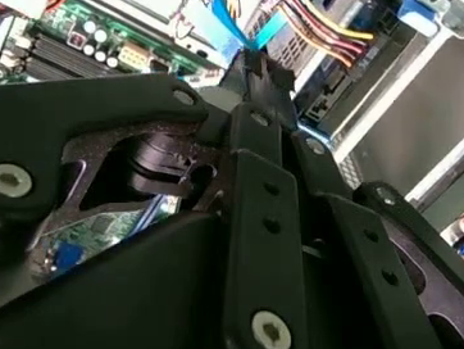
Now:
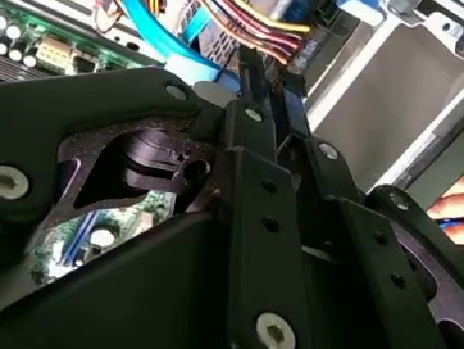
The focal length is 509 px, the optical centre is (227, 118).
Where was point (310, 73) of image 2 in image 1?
[370, 75]
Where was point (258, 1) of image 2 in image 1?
[327, 13]
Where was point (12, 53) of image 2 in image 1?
[97, 54]
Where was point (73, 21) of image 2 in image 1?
[152, 28]
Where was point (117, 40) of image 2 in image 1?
[188, 47]
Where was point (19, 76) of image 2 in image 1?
[102, 75]
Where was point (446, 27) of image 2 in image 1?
out of view
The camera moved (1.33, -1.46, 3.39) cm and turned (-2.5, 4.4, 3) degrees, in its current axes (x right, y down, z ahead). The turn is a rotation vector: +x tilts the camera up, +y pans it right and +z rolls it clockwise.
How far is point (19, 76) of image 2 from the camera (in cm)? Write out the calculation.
In image 1: (102, 75)
Lens distortion: small
Corrected for the turn = (102, 75) rotated by (2.5, -4.4, -3) degrees = (56, 59)
Parallax in x = 56 − 19 = 37 px
Pixels from centre = 56 − 227 = -171 px
Depth = (focal length × move right − pixels from centre × move ahead) ÷ parallax = (509 × 1.33 − (-171) × 3.39) ÷ 37 = (676.97 − (-579.69)) ÷ 37 = 1256.66 ÷ 37 = 34.0 cm
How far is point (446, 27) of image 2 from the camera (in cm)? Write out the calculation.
In image 1: out of view, so can't triangulate
Estimated depth ≈ 19.3 cm
